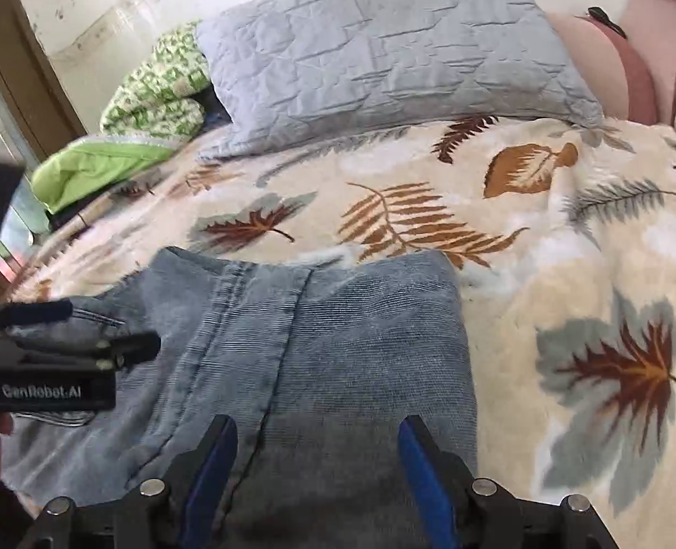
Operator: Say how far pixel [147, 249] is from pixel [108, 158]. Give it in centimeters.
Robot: 36.9 cm.
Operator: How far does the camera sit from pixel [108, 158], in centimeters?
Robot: 55.9 cm.
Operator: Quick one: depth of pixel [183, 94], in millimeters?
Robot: 608 mm.
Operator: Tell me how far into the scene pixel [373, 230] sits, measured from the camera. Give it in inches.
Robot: 11.6 in.
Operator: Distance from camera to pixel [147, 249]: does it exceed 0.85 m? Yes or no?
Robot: No.
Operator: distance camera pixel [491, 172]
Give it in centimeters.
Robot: 33.2 cm.
